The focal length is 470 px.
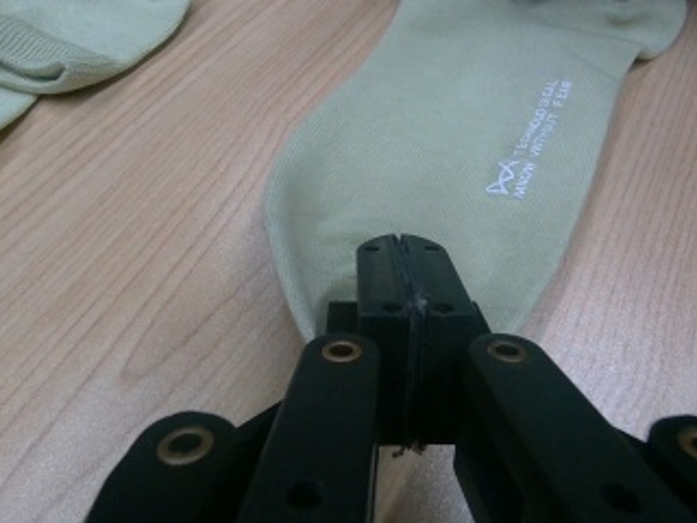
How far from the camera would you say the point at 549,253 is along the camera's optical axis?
109 mm

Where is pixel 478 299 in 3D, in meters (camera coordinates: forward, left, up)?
(0.098, -0.027, -0.008)

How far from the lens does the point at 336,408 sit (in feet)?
0.19

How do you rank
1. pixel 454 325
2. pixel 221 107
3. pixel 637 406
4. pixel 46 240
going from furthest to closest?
pixel 221 107
pixel 46 240
pixel 637 406
pixel 454 325

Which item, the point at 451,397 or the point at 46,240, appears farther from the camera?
the point at 46,240

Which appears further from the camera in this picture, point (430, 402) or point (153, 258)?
point (153, 258)

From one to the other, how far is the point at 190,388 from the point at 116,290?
1.27 inches

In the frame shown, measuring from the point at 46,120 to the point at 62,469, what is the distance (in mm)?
103

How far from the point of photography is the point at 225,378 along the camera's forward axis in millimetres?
105

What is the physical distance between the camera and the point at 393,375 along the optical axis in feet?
0.25

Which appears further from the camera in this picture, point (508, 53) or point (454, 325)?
point (508, 53)

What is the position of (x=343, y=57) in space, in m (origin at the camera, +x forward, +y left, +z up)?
(0.158, 0.002, 0.068)

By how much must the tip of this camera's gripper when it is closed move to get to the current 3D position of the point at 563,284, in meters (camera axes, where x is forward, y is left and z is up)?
(0.001, -0.041, 0.002)

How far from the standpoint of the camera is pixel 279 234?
101 mm

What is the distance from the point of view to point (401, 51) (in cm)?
15.1

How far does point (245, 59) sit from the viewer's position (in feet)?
0.52

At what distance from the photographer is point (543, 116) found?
13.2 cm

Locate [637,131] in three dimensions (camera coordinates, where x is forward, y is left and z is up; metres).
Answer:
(0.142, -0.088, 0.039)

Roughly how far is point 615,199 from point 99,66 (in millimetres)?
158

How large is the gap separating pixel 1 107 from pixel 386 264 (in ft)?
0.43

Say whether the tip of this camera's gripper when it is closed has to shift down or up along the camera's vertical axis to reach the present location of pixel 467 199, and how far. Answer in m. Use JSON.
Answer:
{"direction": "up", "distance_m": 0.022}

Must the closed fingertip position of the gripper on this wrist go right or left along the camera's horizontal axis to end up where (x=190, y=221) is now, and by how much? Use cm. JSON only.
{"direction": "left", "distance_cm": 5.2}

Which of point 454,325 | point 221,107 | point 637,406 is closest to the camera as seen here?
point 454,325

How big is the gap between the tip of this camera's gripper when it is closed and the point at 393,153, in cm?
3.6

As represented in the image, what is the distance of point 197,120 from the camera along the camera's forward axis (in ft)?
0.47

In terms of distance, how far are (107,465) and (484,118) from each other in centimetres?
12.4
